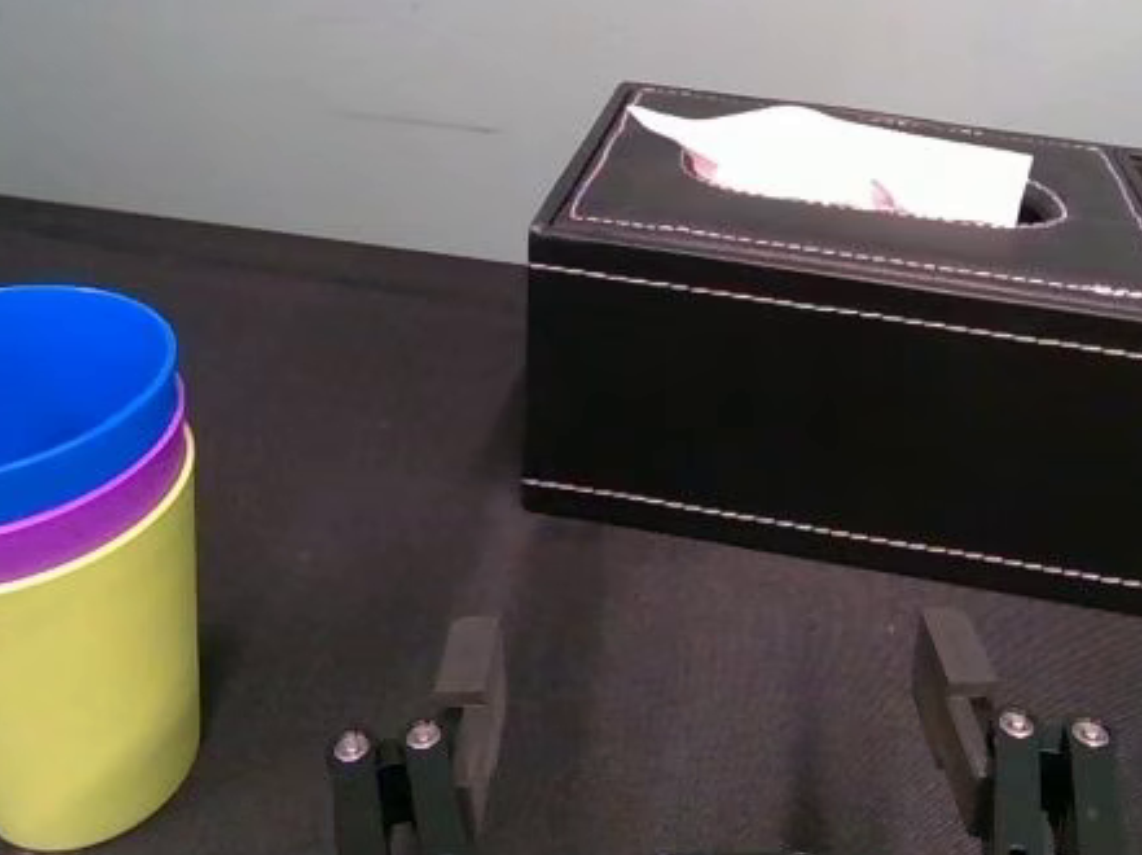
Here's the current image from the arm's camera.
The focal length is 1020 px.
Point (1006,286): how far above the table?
Around 9.5 cm
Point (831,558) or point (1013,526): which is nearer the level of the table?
Point (831,558)
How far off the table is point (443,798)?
Around 10.1 cm
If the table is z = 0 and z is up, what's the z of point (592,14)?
Around 3.3 cm
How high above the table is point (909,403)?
Around 6.0 cm
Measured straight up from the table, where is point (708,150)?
Around 9.9 cm
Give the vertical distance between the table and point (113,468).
Around 10.0 cm
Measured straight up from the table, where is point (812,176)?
Around 9.7 cm
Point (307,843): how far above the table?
Around 0.0 cm
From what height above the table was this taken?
Around 21.8 cm
